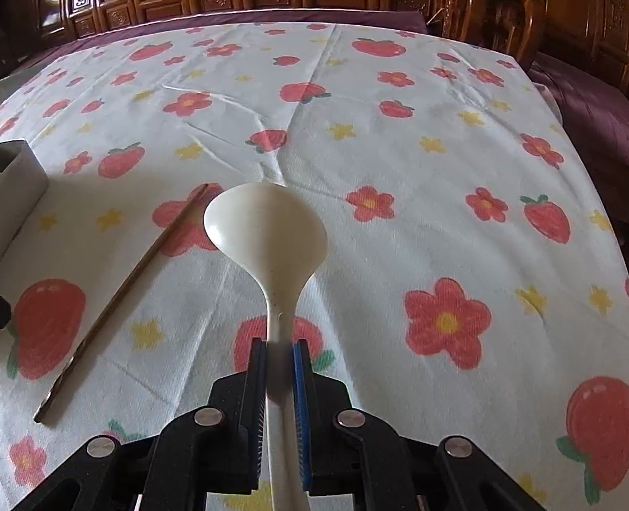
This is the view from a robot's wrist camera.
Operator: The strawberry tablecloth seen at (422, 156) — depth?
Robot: Approximately 276 millimetres.
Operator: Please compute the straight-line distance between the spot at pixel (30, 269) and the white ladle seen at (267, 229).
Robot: Approximately 222 millimetres.
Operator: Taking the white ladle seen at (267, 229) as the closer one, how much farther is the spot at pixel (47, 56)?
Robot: Approximately 883 millimetres.
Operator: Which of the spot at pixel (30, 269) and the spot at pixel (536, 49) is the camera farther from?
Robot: The spot at pixel (536, 49).
